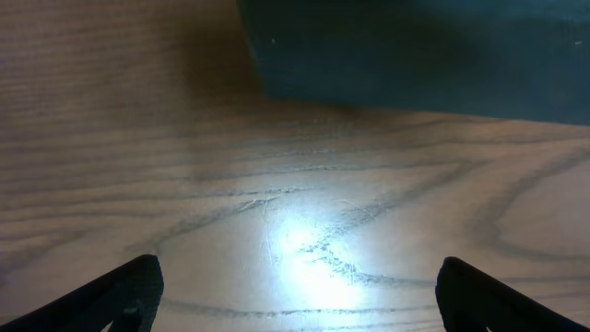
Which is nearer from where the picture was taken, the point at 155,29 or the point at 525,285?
the point at 155,29

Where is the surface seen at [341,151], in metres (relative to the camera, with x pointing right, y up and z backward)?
(0.023, 0.008, -0.158)

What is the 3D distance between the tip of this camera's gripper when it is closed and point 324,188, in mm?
72

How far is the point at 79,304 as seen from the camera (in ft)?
0.207

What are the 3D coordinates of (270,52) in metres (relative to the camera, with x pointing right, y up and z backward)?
(-0.013, 0.056, -0.146)

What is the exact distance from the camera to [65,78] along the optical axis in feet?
0.477

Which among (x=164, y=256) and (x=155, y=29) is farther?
(x=164, y=256)

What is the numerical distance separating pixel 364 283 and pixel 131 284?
0.133 meters

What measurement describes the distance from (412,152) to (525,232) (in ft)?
0.283

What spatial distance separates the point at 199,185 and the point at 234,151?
27 mm

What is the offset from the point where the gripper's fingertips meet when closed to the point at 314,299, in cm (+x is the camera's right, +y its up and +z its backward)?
(1.1, -4.5, -8.2)

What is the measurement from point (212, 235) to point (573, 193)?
8.10 inches

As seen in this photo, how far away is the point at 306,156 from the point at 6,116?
15.2 cm

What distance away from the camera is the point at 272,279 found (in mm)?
174

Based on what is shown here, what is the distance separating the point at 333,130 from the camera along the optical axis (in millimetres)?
156

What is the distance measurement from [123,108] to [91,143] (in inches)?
1.01

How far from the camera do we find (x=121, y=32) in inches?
5.59

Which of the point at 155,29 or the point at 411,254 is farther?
the point at 411,254

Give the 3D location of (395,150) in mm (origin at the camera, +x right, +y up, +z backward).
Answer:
(52, 8, -159)

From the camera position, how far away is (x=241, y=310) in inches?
6.98

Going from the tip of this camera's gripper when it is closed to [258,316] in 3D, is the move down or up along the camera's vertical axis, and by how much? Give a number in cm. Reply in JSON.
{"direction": "down", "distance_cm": 5.6}

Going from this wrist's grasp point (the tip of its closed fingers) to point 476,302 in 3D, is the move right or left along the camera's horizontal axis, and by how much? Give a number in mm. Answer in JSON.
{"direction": "right", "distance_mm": 46}

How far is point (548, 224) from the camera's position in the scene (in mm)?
172

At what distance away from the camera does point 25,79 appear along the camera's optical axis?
145mm

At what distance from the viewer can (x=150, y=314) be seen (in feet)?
0.296
